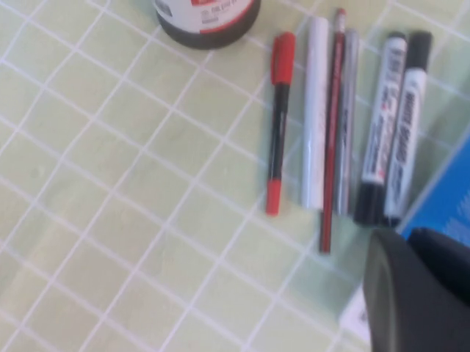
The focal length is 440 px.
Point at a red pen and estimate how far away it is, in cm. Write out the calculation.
Location: (284, 43)
Edges: (267, 213), (285, 32)
Span in the image = √((285 - 267)² + (213 - 32)²) = 182 px
Physical span ≈ 13.7 cm
Depth = focal length · physical span / span in the image = 440 · 13.7 / 182 = 33.1 cm
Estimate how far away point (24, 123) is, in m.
0.352
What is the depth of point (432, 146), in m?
0.318
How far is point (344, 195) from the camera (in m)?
0.309
